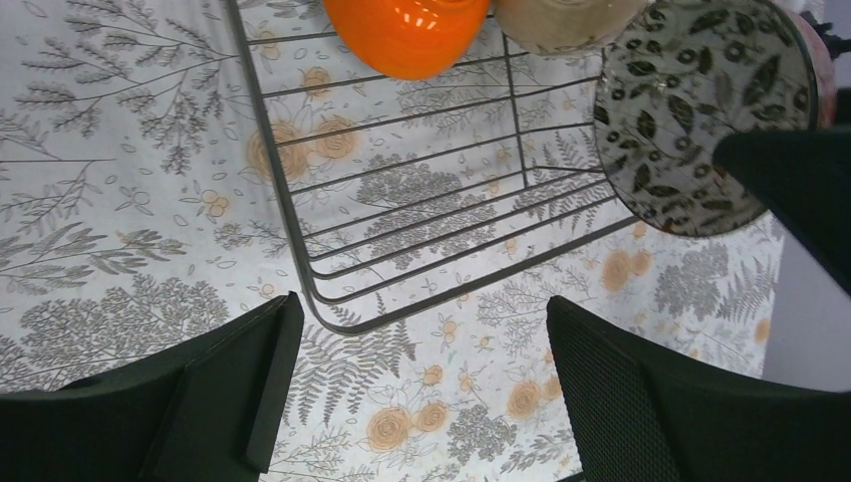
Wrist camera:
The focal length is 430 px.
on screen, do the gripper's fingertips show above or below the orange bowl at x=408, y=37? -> Below.
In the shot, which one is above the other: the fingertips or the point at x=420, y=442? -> The fingertips.
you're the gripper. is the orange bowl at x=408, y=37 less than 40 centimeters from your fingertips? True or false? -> True.
